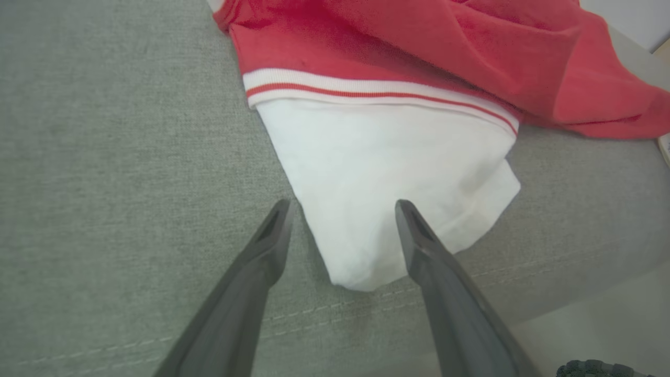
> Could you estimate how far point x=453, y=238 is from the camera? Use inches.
5.1 in.
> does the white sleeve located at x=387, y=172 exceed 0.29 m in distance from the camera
nope
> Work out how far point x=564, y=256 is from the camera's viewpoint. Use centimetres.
Maybe 14.3 cm.
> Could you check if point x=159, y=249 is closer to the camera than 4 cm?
nope
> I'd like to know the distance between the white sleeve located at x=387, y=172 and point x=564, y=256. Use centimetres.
11.7 cm
